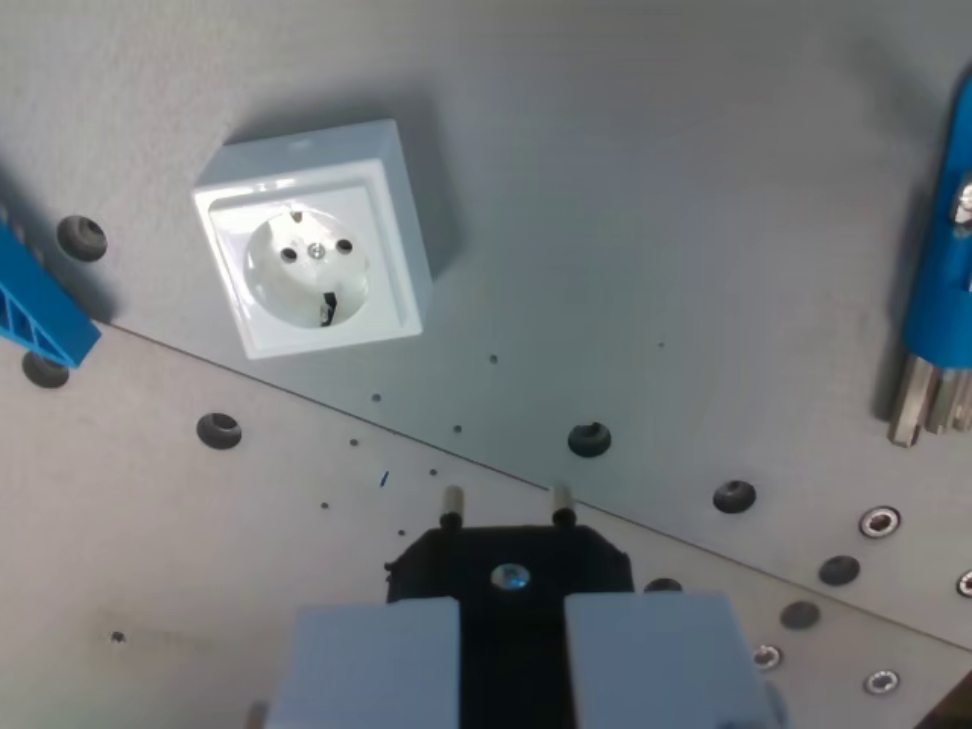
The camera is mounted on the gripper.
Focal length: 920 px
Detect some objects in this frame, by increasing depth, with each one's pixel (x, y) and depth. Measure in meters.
white power socket: [315, 237]; 0.306 m
blue plastic part: [35, 313]; 0.324 m

